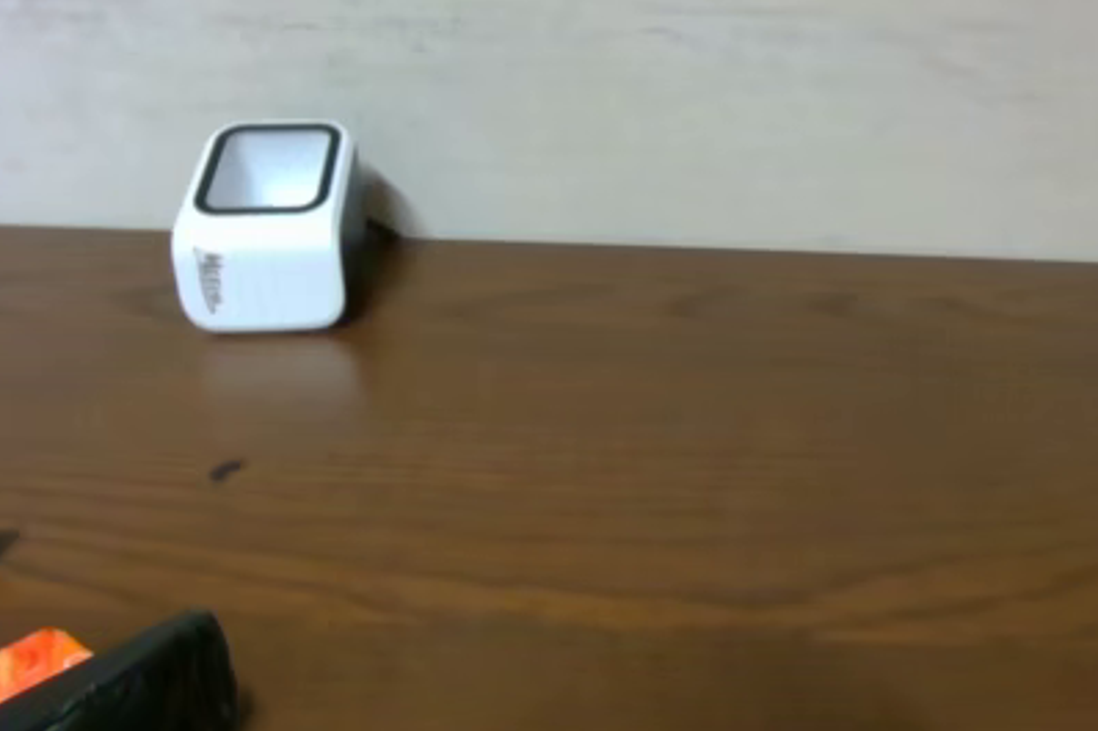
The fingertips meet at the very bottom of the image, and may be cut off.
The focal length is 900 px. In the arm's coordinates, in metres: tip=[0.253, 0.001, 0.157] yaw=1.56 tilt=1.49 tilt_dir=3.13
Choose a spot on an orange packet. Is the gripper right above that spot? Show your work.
Orange packet: at (48, 649)
Going straight down, the gripper lands: below the image
Gap right in the image ≈ -0.192 m
Gap up in the image ≈ 0.126 m
Image right, in the arm's axes = (cos(yaw), sin(yaw)) = (cos(1.56), sin(1.56)) = (0.011, 1.000)
Image up, in the arm's axes = (-sin(yaw), cos(yaw)) = (-1.000, 0.011)
Move = gap right · image right + gap up · image up = -0.192 · (0.011, 1.000) + 0.126 · (-1.000, 0.011) = (-0.128, -0.191) m
New position = tip + move = (0.253, 0.001) + (-0.128, -0.191) = (0.125, -0.190) m
Length of the move = √((-0.128)² + (-0.191)²) = 0.230 m
Lined up (within 0.02 m)? 0.230 ≥ 0.02, so no
